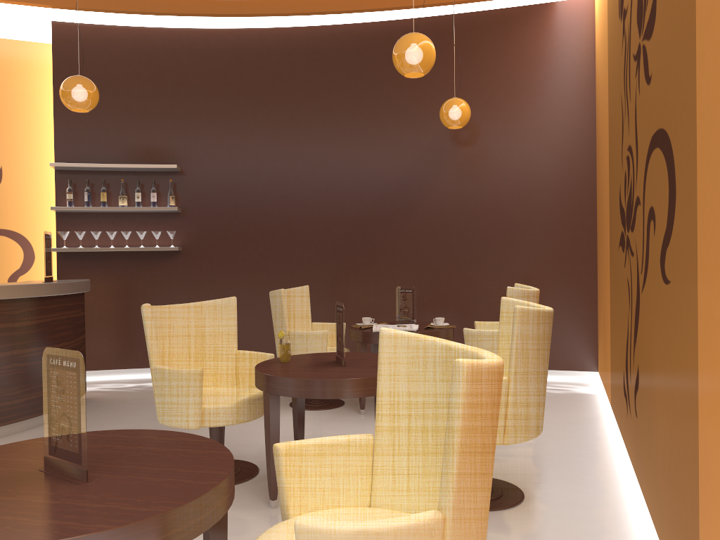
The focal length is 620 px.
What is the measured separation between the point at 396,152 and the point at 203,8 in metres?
2.52

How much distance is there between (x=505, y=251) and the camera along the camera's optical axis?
6418mm

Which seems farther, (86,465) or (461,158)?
(461,158)

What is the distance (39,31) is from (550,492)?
711 cm

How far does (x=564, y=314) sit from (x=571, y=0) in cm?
313

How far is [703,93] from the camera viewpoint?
5.49 ft

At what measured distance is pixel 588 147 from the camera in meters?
6.17

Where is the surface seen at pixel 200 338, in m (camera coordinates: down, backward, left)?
(0.43, -3.93, 1.00)

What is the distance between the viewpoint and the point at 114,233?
6558 mm

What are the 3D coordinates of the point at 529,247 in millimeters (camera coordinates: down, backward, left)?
(-233, -6352, -1723)

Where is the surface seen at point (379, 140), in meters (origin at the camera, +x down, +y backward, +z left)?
(-1.39, -6.70, -0.21)

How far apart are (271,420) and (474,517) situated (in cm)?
181

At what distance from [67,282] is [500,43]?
4715 millimetres

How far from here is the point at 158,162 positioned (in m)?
6.78

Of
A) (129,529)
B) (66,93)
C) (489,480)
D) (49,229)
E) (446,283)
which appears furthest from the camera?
(49,229)

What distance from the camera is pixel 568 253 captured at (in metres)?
6.24

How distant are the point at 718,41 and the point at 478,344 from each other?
11.9 ft

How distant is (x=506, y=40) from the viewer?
6379 millimetres

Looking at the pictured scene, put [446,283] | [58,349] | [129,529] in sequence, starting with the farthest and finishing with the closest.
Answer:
[446,283] > [58,349] > [129,529]

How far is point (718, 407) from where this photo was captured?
61.1 inches

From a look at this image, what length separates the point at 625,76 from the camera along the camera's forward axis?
139 inches

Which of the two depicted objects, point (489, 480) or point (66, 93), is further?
point (66, 93)

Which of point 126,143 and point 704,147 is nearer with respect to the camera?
point 704,147
